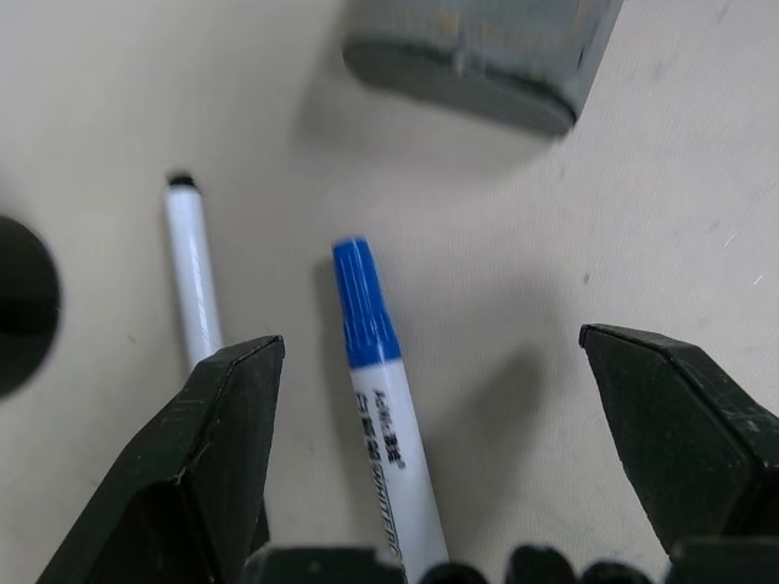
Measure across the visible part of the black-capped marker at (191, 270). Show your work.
True size: about 1.1 cm
Endpoints: (175, 273), (211, 268)
Apparent size = sqrt((211 - 175)^2 + (273 - 268)^2) = 36 px
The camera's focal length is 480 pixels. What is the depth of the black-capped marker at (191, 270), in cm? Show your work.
Distance = focal length * true size / apparent size = 480 * 1.1 / 36 = 14.7 cm
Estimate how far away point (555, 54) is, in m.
0.104
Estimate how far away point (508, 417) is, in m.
0.126
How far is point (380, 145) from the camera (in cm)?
13.4
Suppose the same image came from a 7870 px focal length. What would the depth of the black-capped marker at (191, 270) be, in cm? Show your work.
Distance = focal length * true size / apparent size = 7870 * 1.1 / 36 = 240.5 cm
